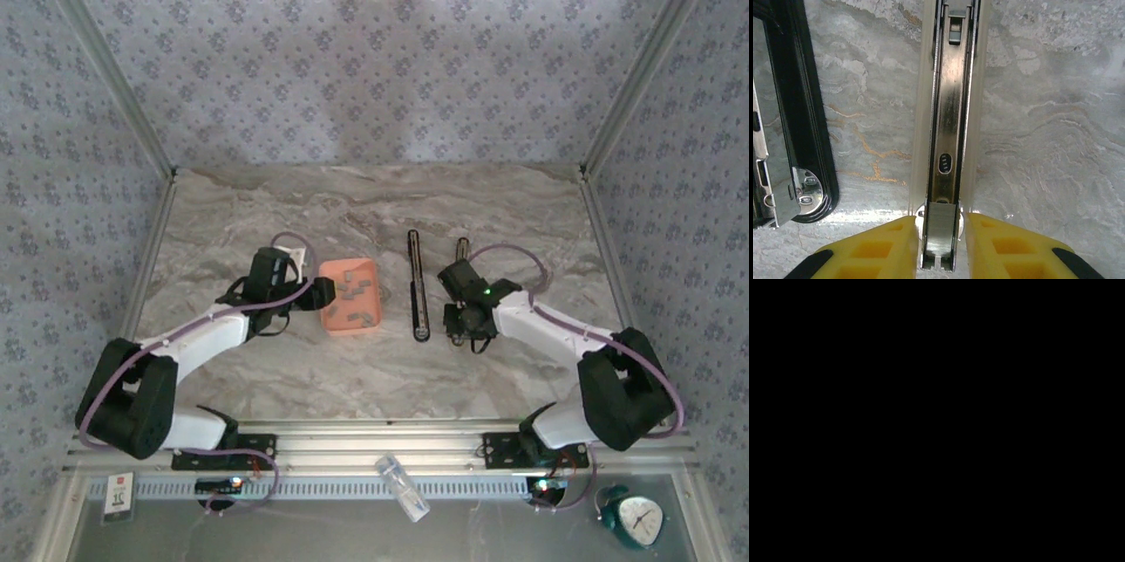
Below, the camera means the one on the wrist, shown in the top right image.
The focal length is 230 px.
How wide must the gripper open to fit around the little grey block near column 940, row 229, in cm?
About 1.2 centimetres.
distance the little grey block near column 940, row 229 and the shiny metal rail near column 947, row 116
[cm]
About 5.1 centimetres.
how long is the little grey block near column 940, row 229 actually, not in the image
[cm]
About 2.6 centimetres.
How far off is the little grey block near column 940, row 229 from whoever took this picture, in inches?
About 4.0 inches.
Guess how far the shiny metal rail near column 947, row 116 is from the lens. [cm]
About 9.7 centimetres.
